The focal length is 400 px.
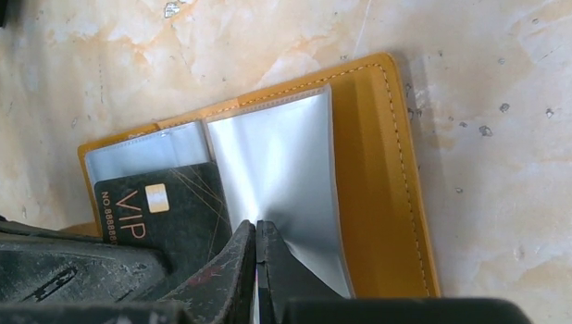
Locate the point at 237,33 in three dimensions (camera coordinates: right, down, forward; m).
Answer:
(-0.018, -0.046, 0.146)

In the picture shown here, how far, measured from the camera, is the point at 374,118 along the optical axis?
0.126 m

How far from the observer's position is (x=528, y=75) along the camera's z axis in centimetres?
10.6

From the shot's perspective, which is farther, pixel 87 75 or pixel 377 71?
pixel 87 75

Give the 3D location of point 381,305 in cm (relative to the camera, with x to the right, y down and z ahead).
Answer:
(0.8, 1.2, 3.4)

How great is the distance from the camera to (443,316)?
0.109 feet

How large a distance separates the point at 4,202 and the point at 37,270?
0.136 meters

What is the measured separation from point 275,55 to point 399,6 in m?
0.043

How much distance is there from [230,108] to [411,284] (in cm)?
8.9

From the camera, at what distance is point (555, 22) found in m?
0.102

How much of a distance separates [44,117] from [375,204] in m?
0.185

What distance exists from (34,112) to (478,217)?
8.84 inches

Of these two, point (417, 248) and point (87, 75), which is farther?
point (87, 75)

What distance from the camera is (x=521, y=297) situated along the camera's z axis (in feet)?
0.378

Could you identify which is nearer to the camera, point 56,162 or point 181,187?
point 181,187

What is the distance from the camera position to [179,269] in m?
0.163

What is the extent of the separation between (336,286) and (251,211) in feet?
0.135

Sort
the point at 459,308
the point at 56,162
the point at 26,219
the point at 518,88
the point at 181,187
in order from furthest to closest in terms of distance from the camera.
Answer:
the point at 26,219, the point at 56,162, the point at 181,187, the point at 518,88, the point at 459,308

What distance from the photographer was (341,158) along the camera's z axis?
0.437ft

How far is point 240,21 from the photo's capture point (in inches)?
5.68

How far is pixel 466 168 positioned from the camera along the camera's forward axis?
117 millimetres

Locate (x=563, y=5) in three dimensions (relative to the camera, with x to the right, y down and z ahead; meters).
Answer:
(0.067, -0.038, 0.100)

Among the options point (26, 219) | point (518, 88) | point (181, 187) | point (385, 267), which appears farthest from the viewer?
point (26, 219)
